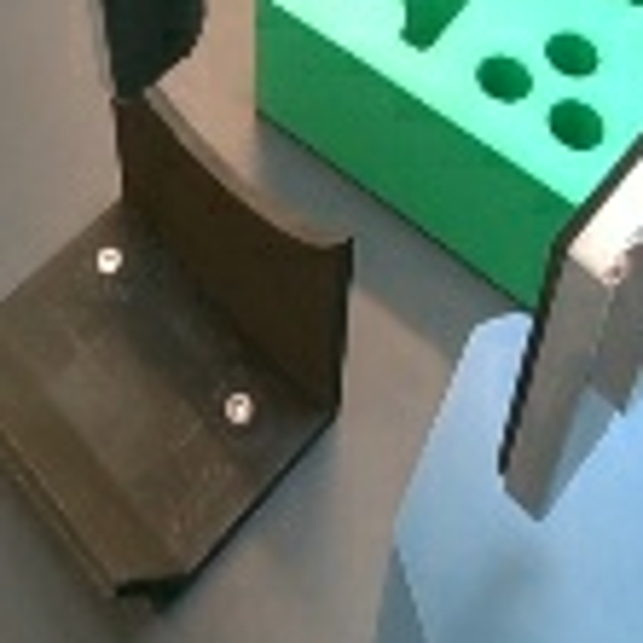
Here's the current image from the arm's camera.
sensor-to-spot at column 564, row 89 distance	36.1 cm
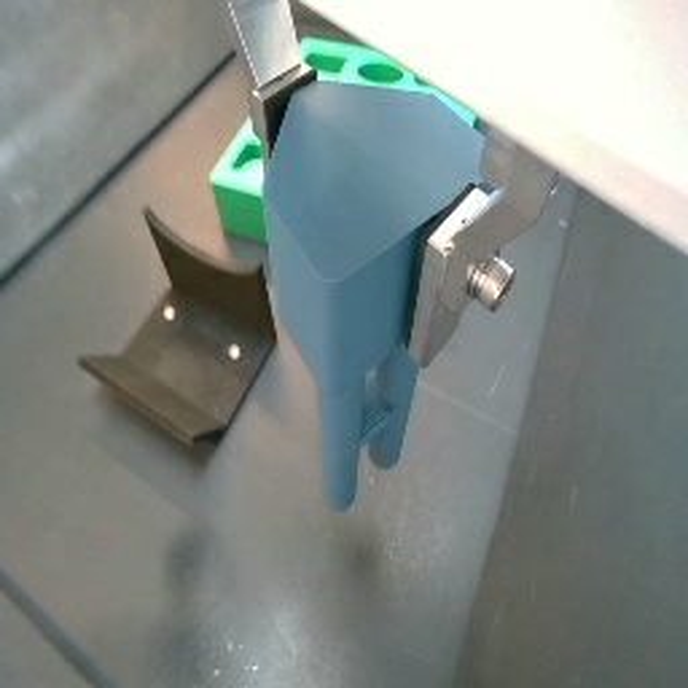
sensor-to-spot at column 608, row 380 distance	28.0 cm
